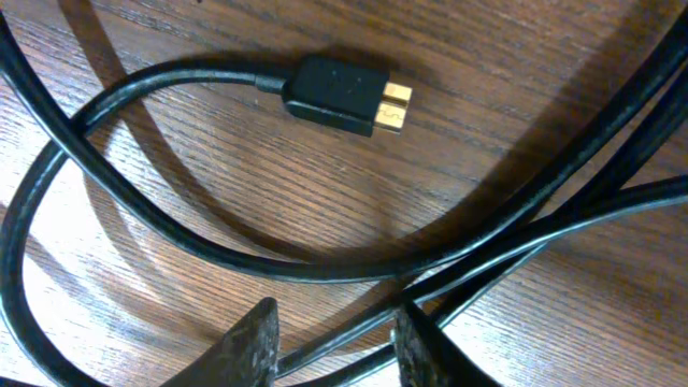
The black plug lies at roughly 78 mm from the camera.
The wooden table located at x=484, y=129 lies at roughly 89 mm from the camera.
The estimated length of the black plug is 27 mm.
